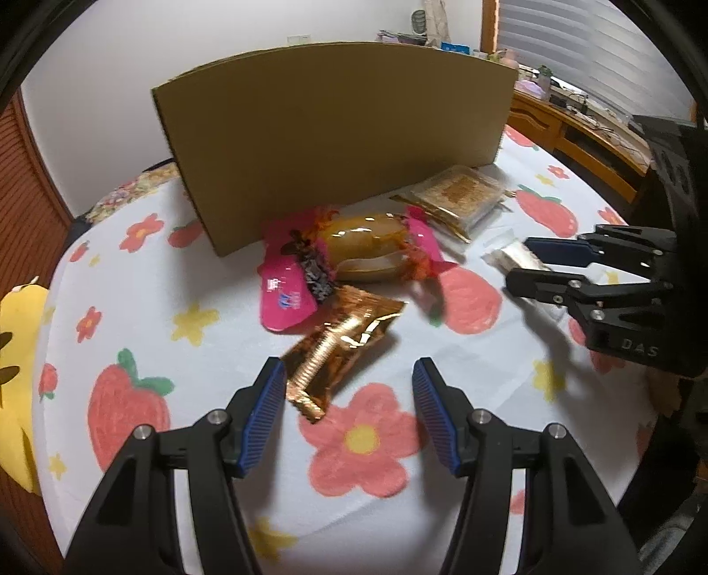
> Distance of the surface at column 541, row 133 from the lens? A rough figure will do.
89cm
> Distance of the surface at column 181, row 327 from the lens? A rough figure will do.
14cm
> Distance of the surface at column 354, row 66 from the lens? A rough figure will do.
11cm
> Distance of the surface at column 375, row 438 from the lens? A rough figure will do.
11cm
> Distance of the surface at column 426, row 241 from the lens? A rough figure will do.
16cm
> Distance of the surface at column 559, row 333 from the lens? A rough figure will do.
13cm
